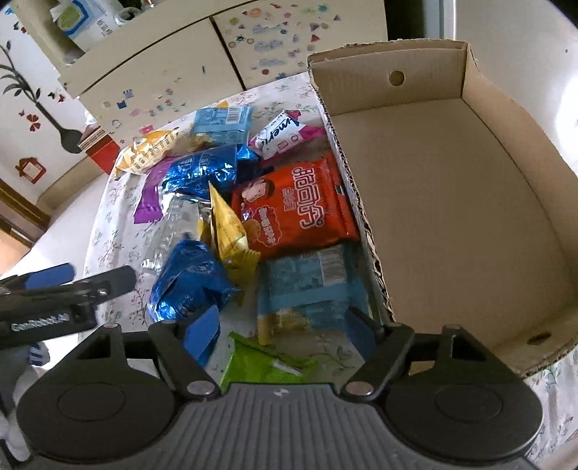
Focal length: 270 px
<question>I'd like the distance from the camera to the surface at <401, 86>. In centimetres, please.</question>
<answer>23.1 centimetres.</answer>
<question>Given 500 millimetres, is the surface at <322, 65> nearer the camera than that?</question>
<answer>Yes.</answer>
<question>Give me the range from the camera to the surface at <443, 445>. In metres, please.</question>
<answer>0.033 metres.</answer>
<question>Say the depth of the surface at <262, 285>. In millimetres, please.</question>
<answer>208 millimetres.</answer>
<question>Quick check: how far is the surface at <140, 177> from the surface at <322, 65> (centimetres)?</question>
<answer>29.9 centimetres.</answer>
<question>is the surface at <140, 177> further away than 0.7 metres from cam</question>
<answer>No.</answer>
